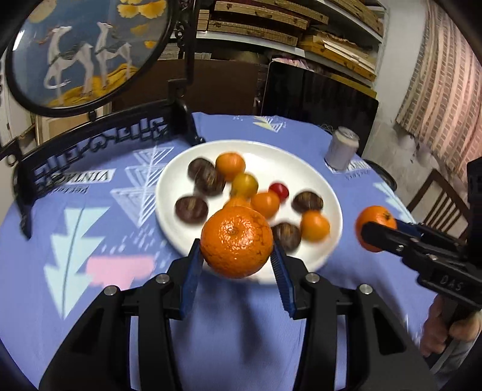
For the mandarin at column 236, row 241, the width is 1.7 inches.
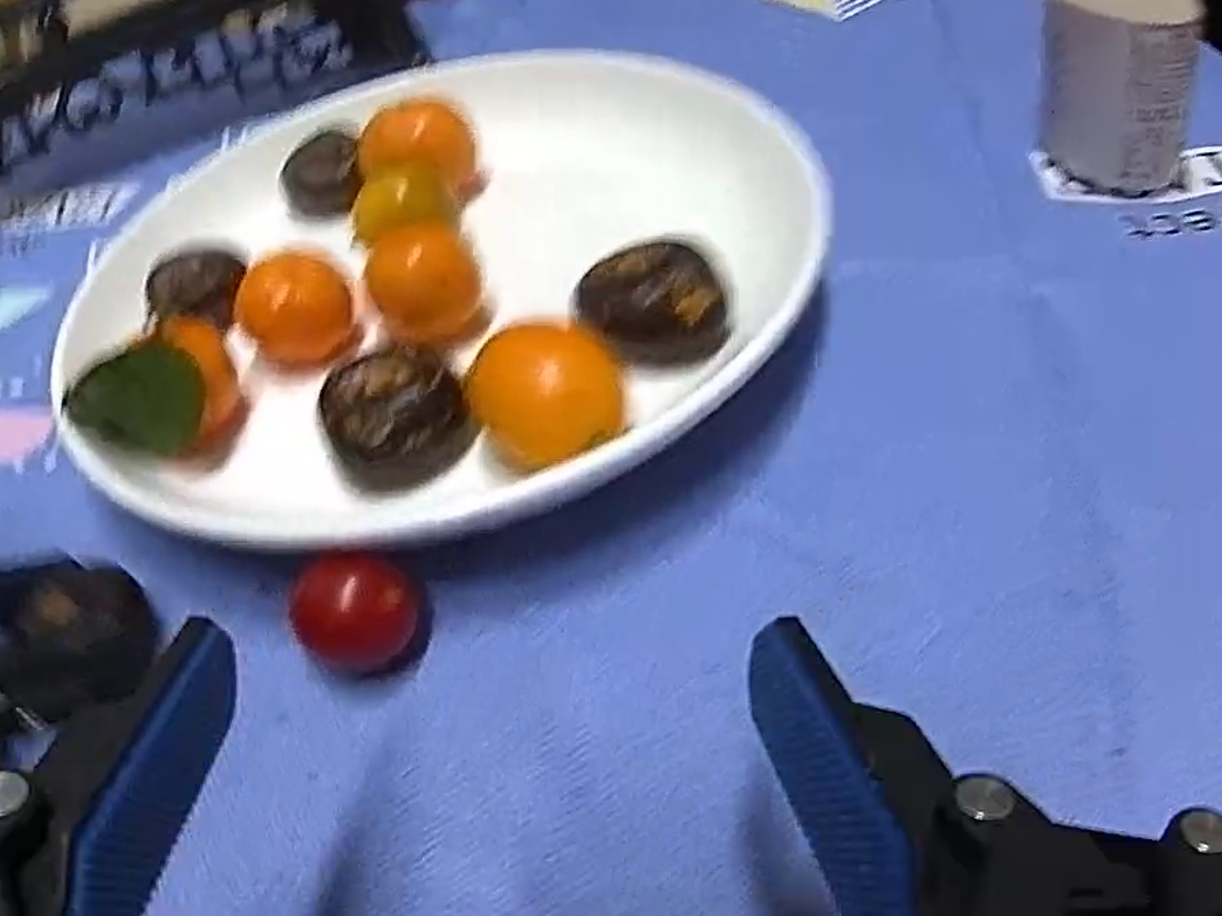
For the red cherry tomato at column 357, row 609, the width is 1.2 inches.
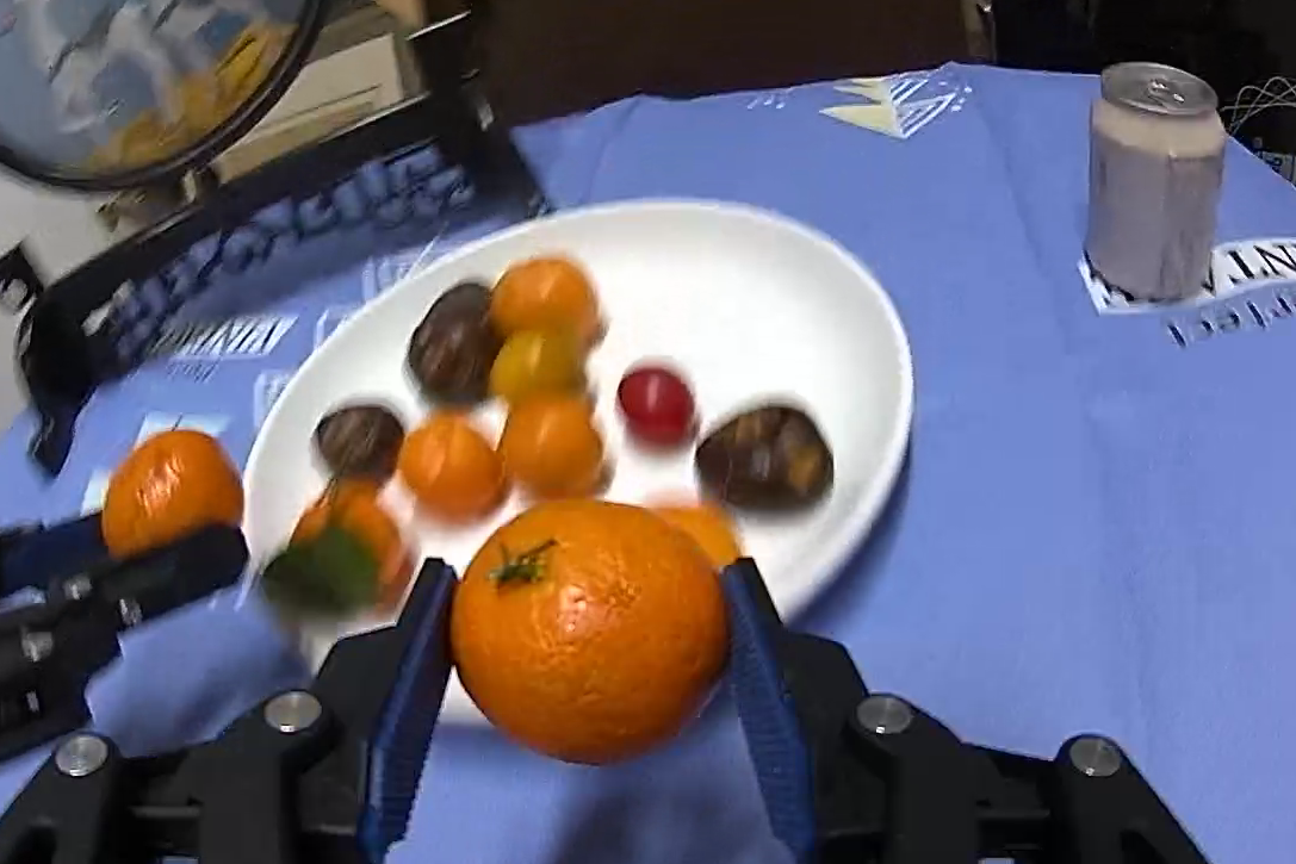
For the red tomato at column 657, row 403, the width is 1.0 inches.
